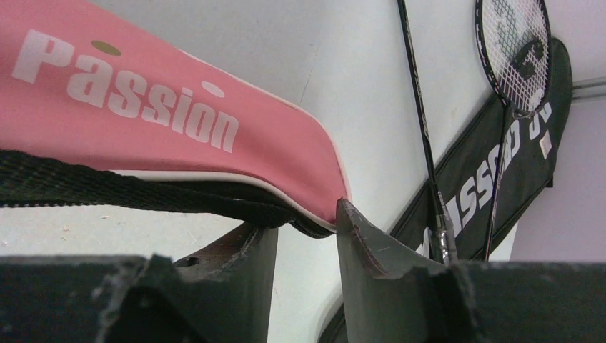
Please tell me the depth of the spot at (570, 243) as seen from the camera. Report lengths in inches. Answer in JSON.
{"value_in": 19.5}
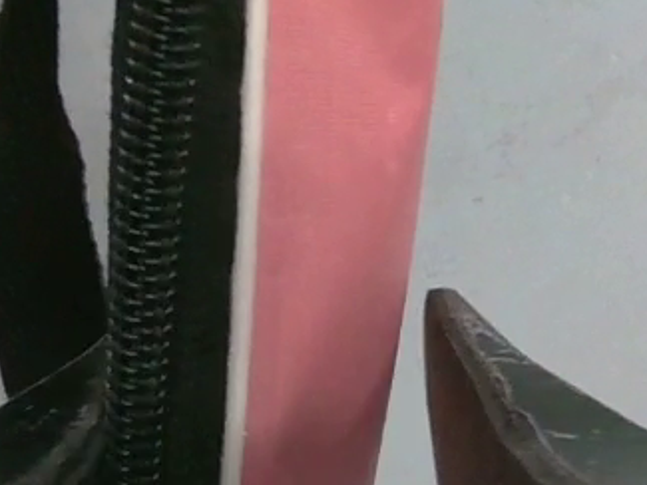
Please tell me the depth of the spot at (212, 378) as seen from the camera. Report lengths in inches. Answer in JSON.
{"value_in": 3.3}
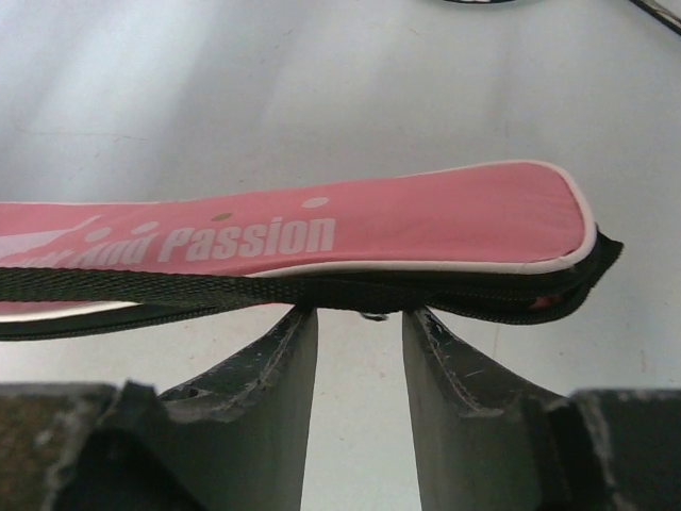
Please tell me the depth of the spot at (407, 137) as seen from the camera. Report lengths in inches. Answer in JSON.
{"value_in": 11.4}
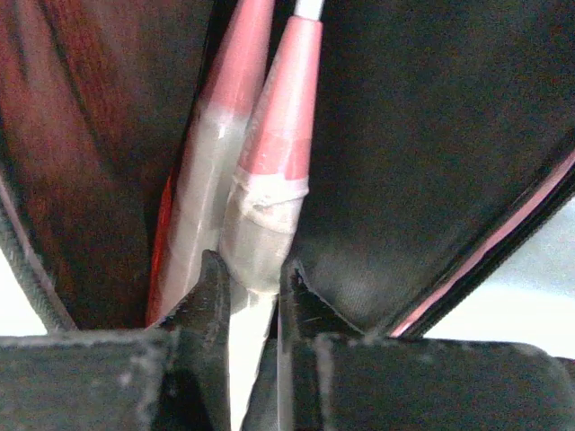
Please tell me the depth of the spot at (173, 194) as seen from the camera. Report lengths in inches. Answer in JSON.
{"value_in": 5.5}
